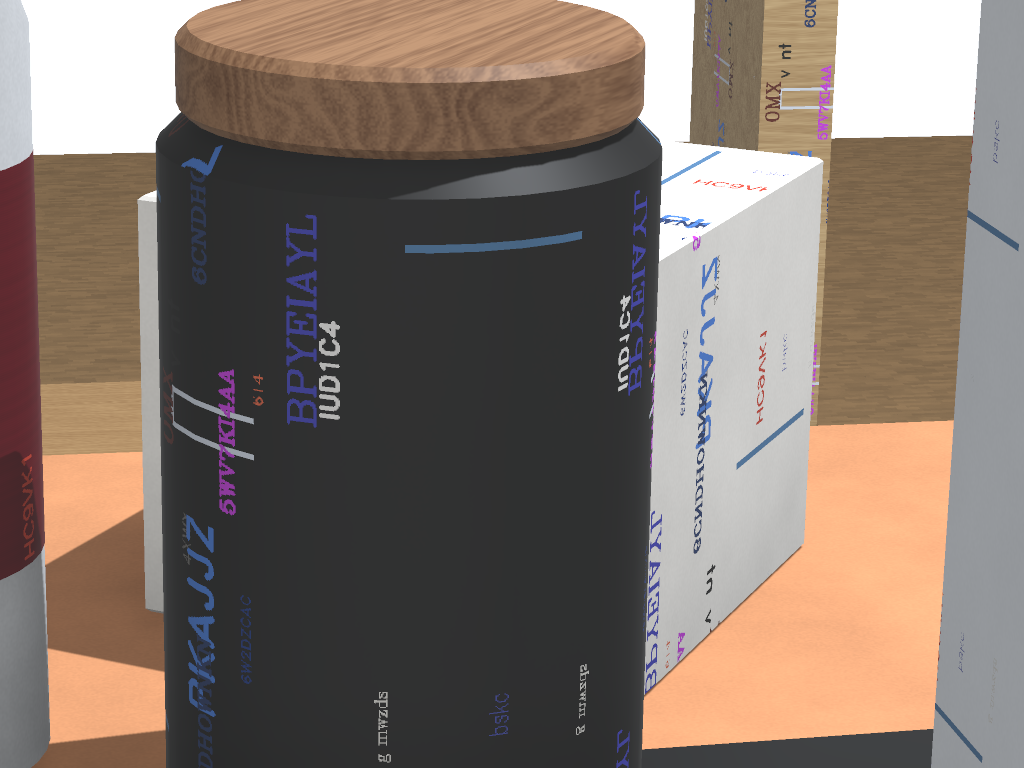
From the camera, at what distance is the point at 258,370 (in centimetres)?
48.0

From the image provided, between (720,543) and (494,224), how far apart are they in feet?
0.555

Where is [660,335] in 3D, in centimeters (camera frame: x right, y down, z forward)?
(2.9, -0.9, 57.0)

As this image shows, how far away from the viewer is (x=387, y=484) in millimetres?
479

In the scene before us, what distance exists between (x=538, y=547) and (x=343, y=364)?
0.046 m

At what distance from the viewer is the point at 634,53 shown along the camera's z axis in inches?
19.27

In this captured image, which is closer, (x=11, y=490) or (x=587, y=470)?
(x=587, y=470)

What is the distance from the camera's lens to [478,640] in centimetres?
48.9

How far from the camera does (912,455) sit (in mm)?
742

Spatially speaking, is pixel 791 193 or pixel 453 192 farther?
pixel 791 193

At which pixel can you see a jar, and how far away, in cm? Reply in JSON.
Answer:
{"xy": [406, 385], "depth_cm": 47.4}

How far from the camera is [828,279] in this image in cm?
425.5

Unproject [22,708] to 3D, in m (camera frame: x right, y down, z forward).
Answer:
(-0.091, 0.060, 0.545)

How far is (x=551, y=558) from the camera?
19.35 inches

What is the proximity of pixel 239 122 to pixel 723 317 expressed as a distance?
157 mm

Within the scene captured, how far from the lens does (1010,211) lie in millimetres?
445

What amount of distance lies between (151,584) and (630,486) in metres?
0.158

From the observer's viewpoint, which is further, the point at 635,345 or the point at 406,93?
the point at 635,345
